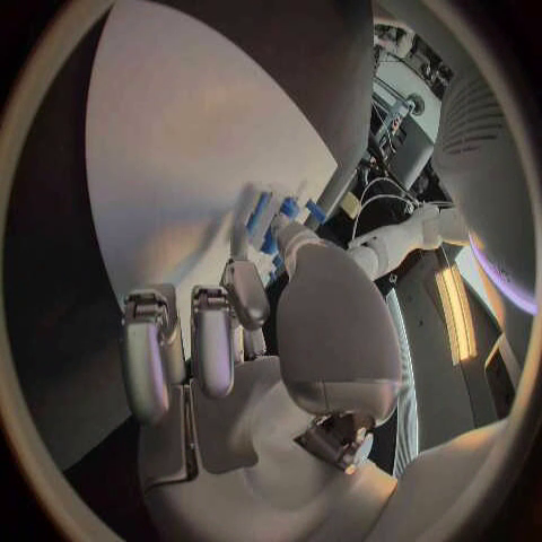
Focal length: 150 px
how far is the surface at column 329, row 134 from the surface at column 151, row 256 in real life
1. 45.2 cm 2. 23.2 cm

2.

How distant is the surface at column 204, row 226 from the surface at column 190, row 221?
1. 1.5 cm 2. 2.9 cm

1.

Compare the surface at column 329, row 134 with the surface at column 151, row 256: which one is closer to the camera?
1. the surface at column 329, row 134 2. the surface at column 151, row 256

2.

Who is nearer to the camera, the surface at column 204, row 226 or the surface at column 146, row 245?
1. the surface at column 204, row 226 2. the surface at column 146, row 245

2.

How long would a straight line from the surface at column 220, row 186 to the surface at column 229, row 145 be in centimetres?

2.4 cm.

